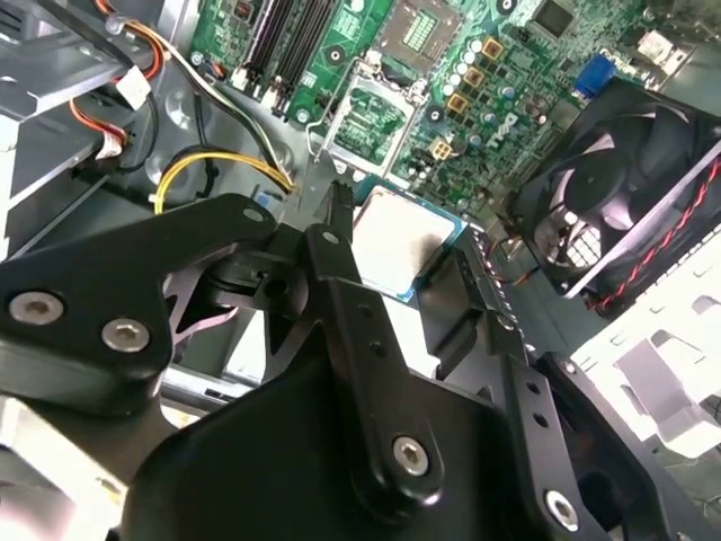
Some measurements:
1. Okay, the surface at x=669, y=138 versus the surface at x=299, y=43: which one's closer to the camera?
the surface at x=669, y=138
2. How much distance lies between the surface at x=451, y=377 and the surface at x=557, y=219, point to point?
about 157 millimeters
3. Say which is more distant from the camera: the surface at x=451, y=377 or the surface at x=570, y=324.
the surface at x=570, y=324
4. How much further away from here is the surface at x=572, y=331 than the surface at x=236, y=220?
about 126 millimeters
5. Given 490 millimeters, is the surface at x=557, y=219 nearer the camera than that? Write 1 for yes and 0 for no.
1
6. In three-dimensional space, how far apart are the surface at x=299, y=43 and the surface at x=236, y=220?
about 204 millimeters
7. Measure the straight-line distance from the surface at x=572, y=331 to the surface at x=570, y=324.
about 6 millimeters
